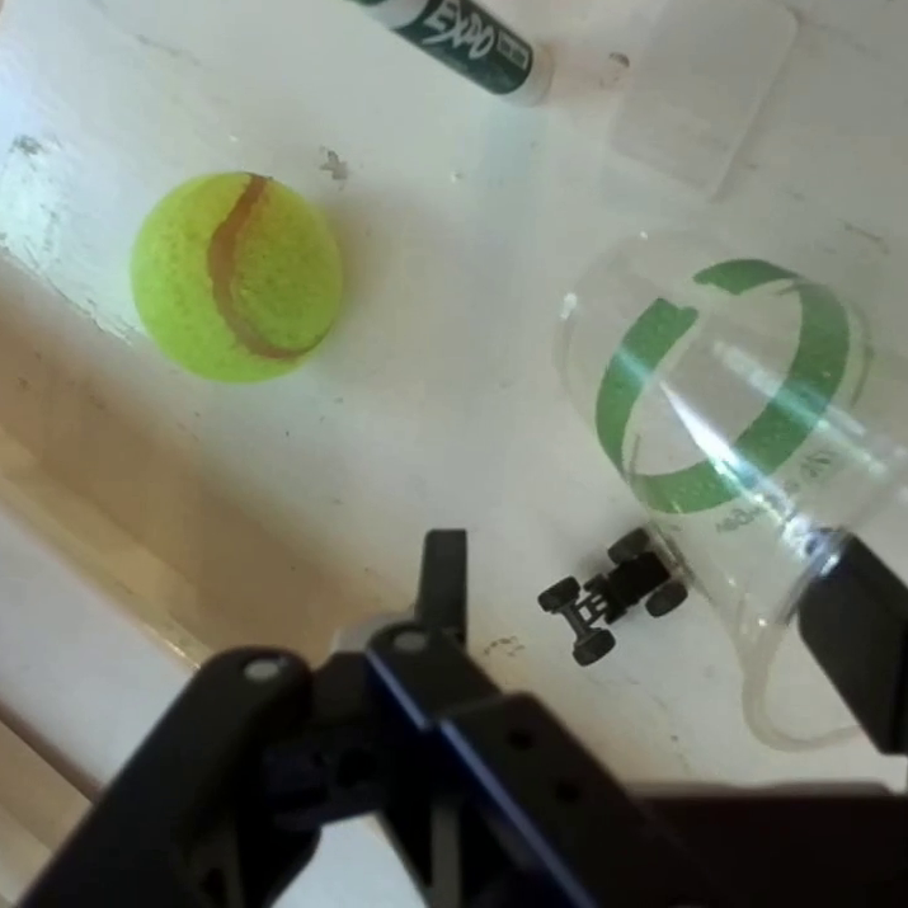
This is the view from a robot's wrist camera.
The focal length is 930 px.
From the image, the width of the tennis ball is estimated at 0.061 meters.
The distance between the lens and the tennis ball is 0.258 meters.
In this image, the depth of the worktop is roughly 0.303 meters.
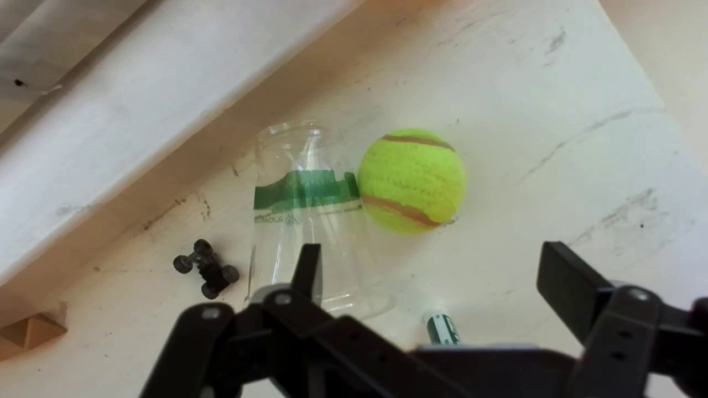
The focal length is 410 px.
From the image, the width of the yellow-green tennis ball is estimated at 0.058 meters.
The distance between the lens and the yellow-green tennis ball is 0.210 meters.
